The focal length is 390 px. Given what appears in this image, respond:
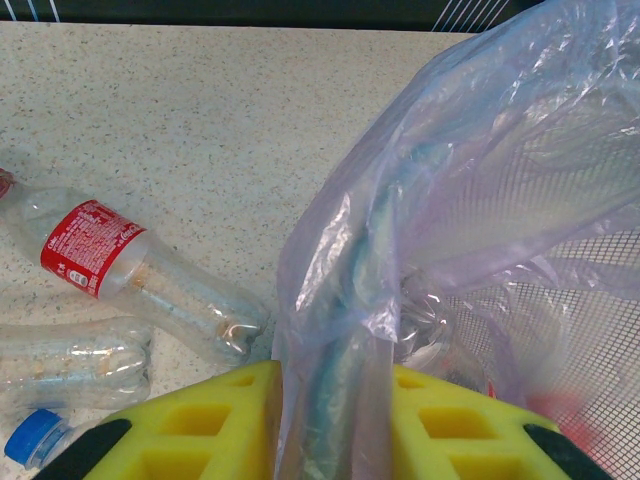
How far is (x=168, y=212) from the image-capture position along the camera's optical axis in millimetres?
356

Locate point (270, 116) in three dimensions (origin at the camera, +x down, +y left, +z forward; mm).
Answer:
(-137, 55, 434)

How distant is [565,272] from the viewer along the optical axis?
0.230m

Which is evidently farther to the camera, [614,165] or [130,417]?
[614,165]

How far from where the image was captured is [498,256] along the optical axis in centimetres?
21.9

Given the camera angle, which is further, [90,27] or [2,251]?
[90,27]

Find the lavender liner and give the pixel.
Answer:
(470,170)

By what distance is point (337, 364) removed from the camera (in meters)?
0.072

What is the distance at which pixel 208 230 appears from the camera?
0.361m

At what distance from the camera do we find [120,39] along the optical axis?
41.0 centimetres

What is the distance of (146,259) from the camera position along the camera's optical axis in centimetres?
33.0

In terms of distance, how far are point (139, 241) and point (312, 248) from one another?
24.3cm

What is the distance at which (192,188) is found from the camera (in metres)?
0.372

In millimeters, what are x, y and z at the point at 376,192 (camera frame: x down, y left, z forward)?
(-10, -12, 80)

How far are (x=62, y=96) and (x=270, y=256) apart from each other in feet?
0.819

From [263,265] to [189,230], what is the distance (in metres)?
0.075

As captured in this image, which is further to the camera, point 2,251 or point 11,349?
point 2,251

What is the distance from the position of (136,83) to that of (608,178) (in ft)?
1.347
